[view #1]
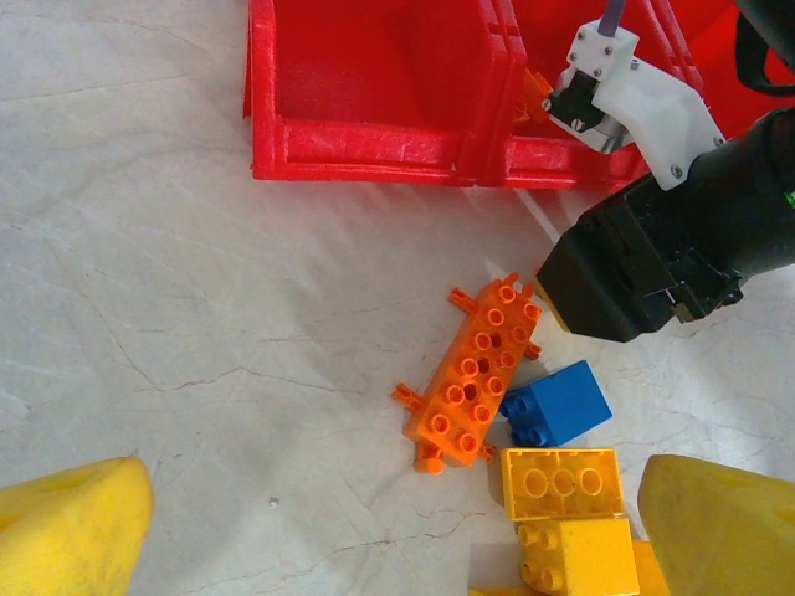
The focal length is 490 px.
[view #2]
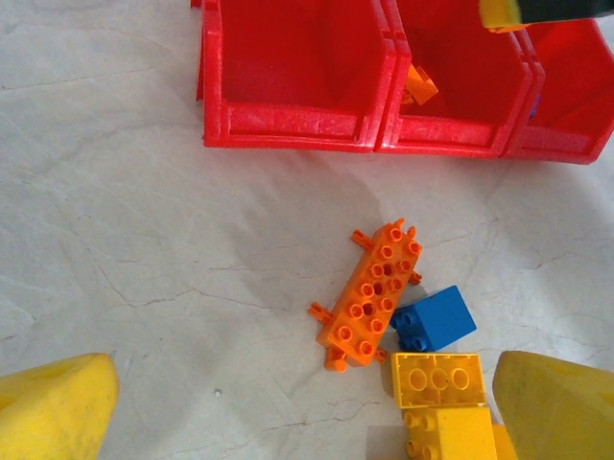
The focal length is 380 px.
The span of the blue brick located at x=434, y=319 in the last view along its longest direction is five centimetres.
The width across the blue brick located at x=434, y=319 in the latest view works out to three centimetres.
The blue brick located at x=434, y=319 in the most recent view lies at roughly twenty-four centimetres from the camera.
